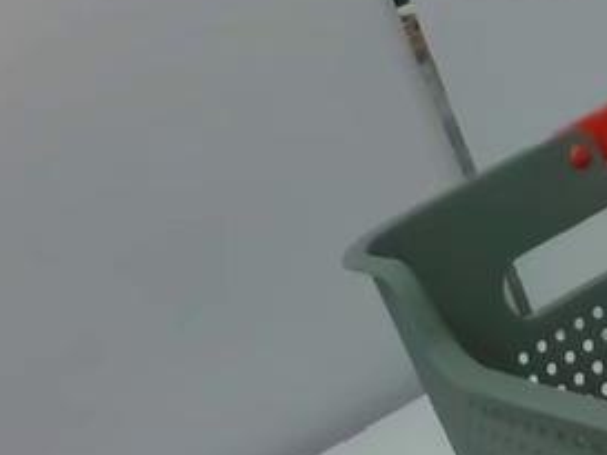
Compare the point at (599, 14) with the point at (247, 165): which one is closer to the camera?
the point at (599, 14)

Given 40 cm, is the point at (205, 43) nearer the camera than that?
no

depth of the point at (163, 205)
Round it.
88 cm

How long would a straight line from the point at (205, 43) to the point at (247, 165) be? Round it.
8 cm

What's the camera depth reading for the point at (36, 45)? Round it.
85 cm

